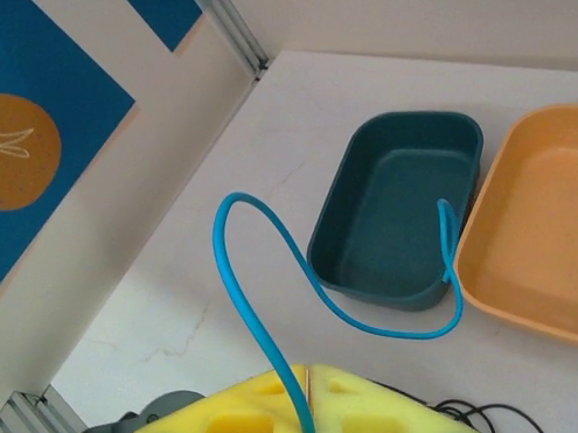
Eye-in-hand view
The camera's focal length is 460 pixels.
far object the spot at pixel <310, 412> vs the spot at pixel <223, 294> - the spot at pixel <223, 294>
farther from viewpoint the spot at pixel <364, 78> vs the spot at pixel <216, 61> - the spot at pixel <216, 61>
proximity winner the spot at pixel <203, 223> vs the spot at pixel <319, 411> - the spot at pixel <319, 411>
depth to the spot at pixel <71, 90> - 68.8 cm
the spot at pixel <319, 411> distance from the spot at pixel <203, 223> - 67.8 cm
